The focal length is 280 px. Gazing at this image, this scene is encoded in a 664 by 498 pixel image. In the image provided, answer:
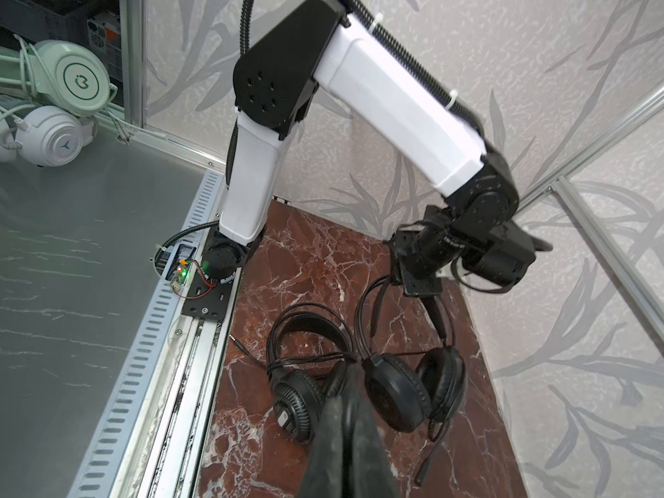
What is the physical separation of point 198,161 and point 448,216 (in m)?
0.613

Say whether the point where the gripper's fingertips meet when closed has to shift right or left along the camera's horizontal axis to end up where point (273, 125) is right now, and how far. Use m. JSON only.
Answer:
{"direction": "left", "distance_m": 0.065}

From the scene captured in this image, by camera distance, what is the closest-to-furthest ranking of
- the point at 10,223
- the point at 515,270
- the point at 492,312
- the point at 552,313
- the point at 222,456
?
1. the point at 515,270
2. the point at 222,456
3. the point at 10,223
4. the point at 552,313
5. the point at 492,312

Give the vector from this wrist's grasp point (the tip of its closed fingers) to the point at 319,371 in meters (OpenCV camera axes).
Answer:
(-0.026, 0.176, 0.460)

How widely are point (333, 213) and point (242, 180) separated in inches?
21.06

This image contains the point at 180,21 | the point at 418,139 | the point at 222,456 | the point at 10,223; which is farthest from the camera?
the point at 180,21

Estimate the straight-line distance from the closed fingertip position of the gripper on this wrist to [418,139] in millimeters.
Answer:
249

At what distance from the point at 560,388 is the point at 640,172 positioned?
0.508 m

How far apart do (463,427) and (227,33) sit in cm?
93.7

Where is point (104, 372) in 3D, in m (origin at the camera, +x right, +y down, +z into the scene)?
(-0.321, 0.163, 0.408)

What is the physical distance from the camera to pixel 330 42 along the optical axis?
24.6 cm

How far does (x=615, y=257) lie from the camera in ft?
1.957

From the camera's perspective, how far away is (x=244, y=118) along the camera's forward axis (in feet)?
1.052

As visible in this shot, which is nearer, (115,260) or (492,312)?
(115,260)

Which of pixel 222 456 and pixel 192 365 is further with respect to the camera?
pixel 192 365

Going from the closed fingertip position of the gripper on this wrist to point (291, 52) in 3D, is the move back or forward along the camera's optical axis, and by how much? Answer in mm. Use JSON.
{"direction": "forward", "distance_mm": 160}

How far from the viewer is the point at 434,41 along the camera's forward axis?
55.9cm

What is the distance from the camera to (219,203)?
0.659 m

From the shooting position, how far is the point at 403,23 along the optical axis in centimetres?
53.8

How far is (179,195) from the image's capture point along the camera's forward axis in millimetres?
622

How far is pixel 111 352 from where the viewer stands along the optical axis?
423 mm

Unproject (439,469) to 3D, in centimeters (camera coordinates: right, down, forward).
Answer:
(21.8, 41.9, 55.7)

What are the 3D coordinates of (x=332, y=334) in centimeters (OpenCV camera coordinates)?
(0.1, 16.5, 58.0)

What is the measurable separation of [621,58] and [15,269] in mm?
1159

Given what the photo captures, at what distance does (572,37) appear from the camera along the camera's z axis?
1.799 ft

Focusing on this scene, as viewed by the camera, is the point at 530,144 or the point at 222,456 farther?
the point at 530,144

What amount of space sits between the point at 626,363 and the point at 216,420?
80.2 cm
